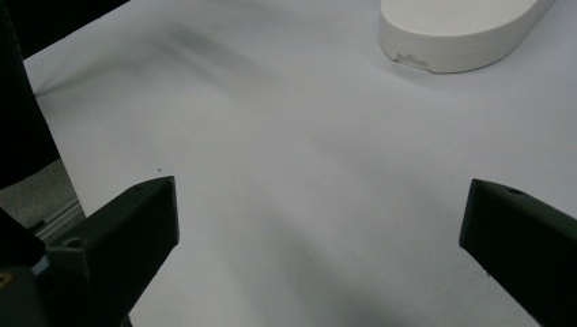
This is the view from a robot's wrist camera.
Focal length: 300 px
Q1. how much further back is the spot at (455, 292) compared to the spot at (551, 215)
A1. 6.8cm

Q2. How far back from the lens is the spot at (336, 131)?
A2. 20.2cm

Q3. Give me the depth of the spot at (192, 131).
A3. 24.4cm

Q4. What's the distance from my viewpoint to the spot at (452, 23)?
A4. 18.8cm

